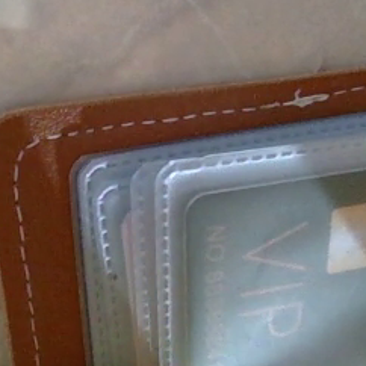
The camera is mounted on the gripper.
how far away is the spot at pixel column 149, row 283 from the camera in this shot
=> 8 cm
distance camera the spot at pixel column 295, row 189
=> 8 cm
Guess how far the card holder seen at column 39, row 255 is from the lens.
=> 8 cm
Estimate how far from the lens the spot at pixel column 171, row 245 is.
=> 8 cm
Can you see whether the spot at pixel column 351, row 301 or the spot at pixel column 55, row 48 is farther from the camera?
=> the spot at pixel column 351, row 301
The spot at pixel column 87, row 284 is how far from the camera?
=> 8 cm
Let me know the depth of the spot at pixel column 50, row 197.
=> 8 cm
